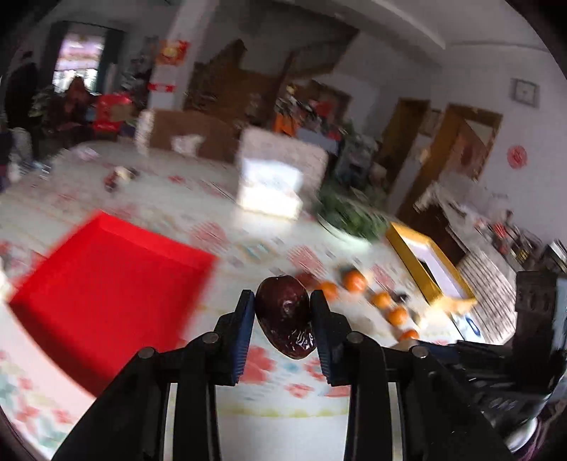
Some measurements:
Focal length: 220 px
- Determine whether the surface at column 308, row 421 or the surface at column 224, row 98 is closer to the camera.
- The surface at column 308, row 421.
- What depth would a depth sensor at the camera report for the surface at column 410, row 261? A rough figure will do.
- 509 millimeters.
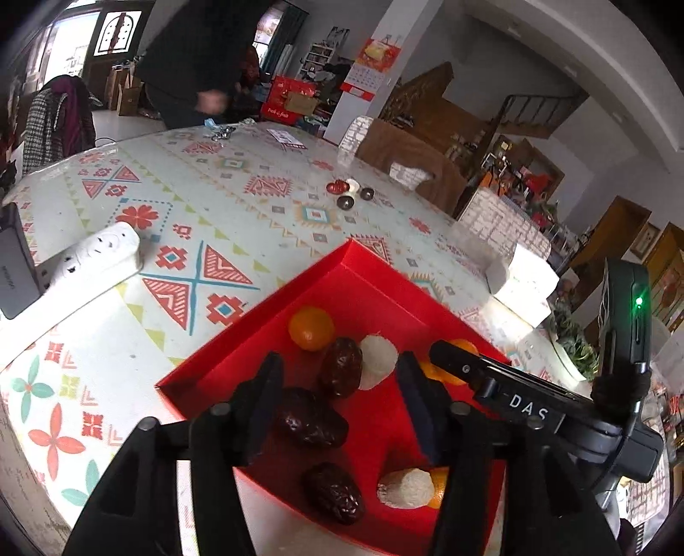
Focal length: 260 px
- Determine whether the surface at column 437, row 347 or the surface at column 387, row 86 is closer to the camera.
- The surface at column 437, row 347.
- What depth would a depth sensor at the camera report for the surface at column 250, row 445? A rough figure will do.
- 65 millimeters.
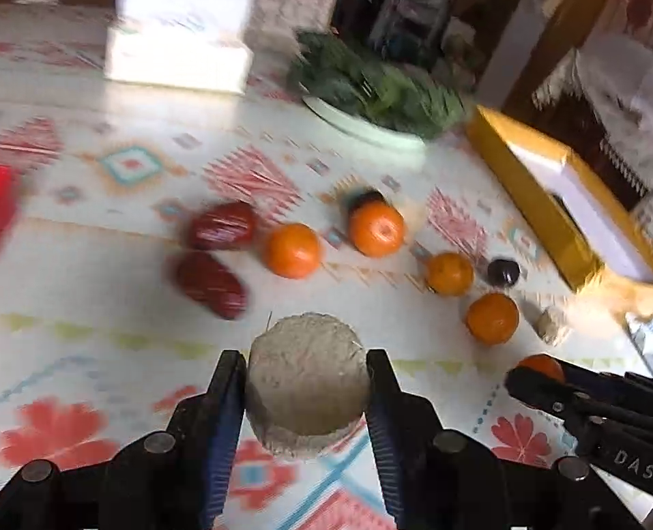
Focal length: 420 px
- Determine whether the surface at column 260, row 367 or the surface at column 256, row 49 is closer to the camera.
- The surface at column 260, row 367.
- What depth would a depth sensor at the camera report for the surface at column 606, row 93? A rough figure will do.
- 1309 millimeters.
